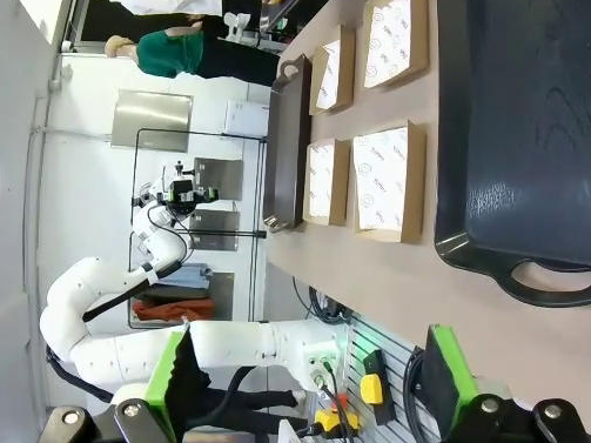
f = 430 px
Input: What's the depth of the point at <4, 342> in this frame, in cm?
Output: 283.2
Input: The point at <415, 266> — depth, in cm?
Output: 48.5
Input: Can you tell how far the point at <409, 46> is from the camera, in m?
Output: 0.475
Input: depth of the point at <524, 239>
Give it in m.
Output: 0.325
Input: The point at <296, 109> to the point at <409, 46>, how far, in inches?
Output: 19.6
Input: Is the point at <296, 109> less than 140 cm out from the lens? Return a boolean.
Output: True
